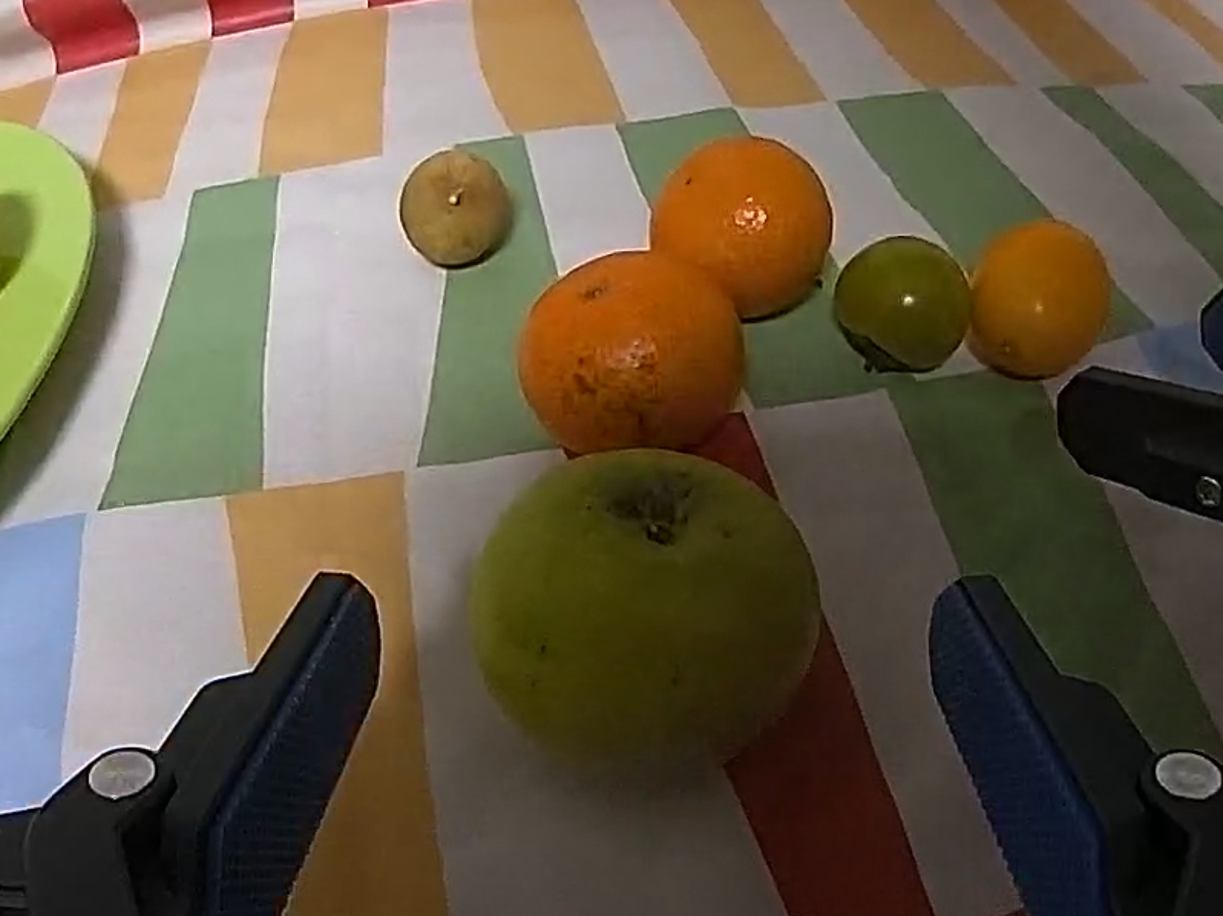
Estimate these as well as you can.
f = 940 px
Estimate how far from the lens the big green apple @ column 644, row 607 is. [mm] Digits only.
116
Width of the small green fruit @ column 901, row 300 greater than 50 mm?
no
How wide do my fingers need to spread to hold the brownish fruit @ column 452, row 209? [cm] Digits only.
3
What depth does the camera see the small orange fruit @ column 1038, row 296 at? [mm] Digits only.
187
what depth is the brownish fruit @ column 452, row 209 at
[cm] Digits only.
21
